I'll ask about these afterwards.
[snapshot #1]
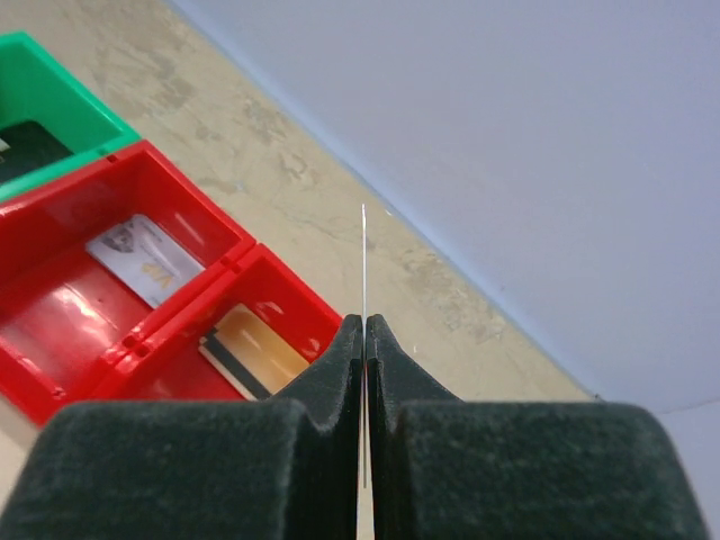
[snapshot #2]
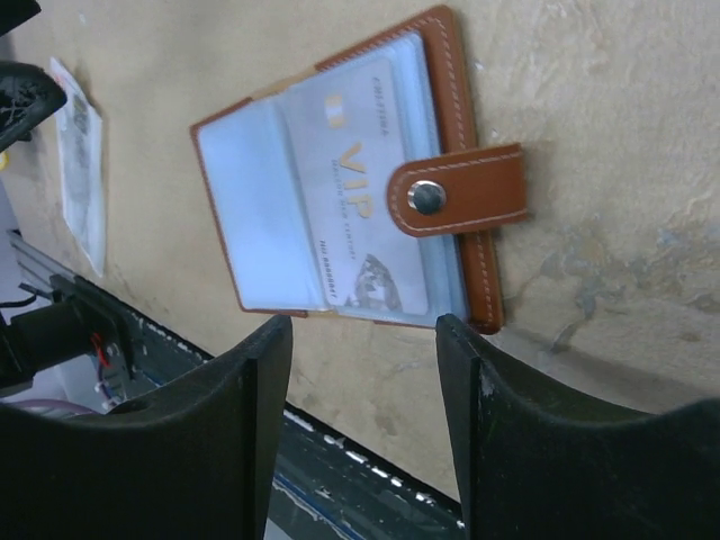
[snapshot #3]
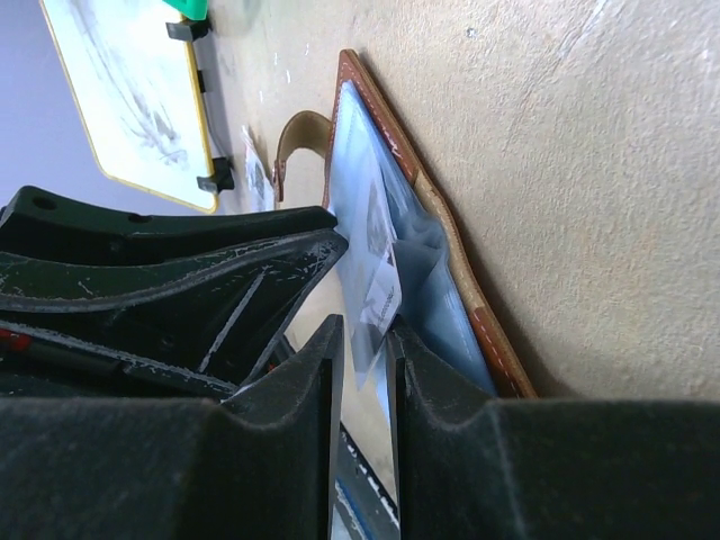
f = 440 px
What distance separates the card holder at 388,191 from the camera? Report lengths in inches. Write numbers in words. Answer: Five inches.
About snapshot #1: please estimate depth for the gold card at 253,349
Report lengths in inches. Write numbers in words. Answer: Fifteen inches.
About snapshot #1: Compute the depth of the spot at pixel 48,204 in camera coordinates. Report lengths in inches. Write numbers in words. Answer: Eleven inches.
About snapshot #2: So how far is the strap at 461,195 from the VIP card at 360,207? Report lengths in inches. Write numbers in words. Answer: Two inches.
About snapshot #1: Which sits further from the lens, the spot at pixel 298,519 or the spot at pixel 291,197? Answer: The spot at pixel 291,197.
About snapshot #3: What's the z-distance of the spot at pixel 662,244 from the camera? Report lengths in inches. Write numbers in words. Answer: Three inches.
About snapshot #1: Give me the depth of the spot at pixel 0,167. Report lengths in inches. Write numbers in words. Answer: Fourteen inches.
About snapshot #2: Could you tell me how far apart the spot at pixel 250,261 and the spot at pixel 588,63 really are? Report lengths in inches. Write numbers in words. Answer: Seven inches.
